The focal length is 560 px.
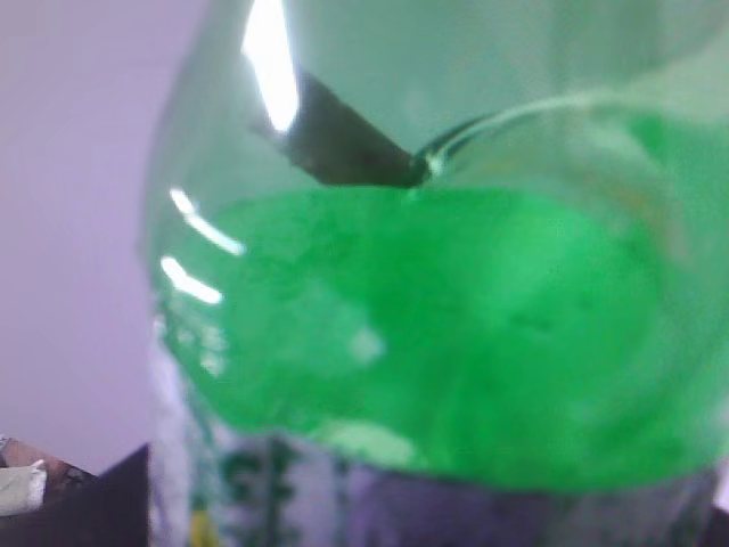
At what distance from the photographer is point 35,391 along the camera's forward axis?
0.473 m

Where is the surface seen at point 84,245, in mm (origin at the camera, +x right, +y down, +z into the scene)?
(-213, -9, 423)

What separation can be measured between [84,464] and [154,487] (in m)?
0.513

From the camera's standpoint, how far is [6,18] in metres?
0.368

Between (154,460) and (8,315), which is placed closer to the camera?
(154,460)

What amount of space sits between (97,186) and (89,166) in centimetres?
1.4

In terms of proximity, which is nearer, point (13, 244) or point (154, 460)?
point (154, 460)

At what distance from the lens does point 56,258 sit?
0.427m

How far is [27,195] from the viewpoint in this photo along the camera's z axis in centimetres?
40.8

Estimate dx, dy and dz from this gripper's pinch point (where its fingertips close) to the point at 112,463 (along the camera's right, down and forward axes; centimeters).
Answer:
(-23.2, 15.2, 38.6)

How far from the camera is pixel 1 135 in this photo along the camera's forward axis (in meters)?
0.392

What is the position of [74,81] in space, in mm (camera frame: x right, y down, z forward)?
(-197, -118, 378)

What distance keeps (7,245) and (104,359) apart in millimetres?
115

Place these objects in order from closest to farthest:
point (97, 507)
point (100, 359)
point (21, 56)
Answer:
1. point (97, 507)
2. point (21, 56)
3. point (100, 359)

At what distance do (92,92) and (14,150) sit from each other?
7.4 cm

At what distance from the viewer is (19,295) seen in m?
0.440

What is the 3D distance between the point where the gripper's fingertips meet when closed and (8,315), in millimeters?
434

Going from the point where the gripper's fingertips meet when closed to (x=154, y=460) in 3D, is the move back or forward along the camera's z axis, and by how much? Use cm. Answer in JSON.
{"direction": "back", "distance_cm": 3.9}

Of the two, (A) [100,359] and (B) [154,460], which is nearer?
(B) [154,460]

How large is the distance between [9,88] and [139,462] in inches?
15.55

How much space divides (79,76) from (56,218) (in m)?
0.105

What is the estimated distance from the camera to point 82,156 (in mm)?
395

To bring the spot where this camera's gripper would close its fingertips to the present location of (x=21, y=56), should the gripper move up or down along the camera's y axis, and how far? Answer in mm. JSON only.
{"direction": "up", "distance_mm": 166}

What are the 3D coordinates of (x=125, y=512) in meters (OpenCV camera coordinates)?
(-0.029, 0.030, 0.067)

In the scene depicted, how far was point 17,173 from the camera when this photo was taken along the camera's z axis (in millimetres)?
402

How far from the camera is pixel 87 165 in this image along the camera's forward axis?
1.305 feet

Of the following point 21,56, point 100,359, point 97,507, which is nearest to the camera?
point 97,507
